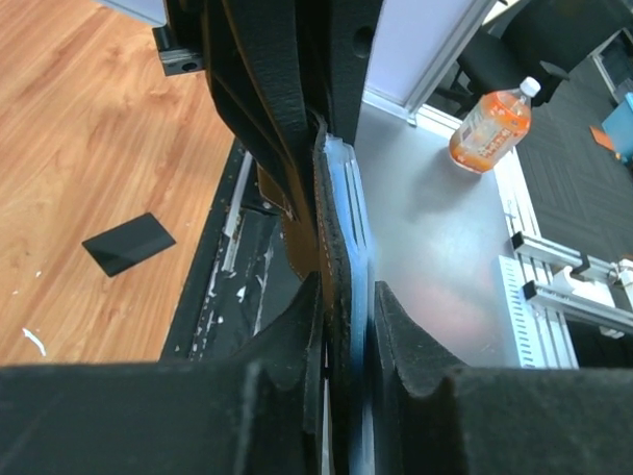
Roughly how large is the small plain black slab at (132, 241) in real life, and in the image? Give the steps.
Physical size ≈ 8.0 cm
Edges: (96, 260), (162, 227)
Size in pixels = √((162 - 96)² + (260 - 227)²) = 74 px
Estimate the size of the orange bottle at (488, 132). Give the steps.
Physical size ≈ 20.3 cm
Edges: (461, 165), (534, 80)
Size in pixels = √((534 - 461)² + (165 - 80)²) = 112 px
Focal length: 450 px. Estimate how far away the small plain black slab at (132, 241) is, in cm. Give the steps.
Depth = focal length · physical size / size in pixels = 450 · 8.0 / 74 = 48.6 cm
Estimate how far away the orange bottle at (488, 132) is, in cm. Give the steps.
Depth = focal length · physical size / size in pixels = 450 · 20.3 / 112 = 81.6 cm
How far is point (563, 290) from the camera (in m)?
0.784
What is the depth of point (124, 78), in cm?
64.5
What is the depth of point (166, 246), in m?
0.526
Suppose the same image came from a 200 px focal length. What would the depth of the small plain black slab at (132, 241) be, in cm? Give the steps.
Depth = focal length · physical size / size in pixels = 200 · 8.0 / 74 = 21.6 cm
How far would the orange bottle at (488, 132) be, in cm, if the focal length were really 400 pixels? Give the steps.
Depth = focal length · physical size / size in pixels = 400 · 20.3 / 112 = 72.5 cm
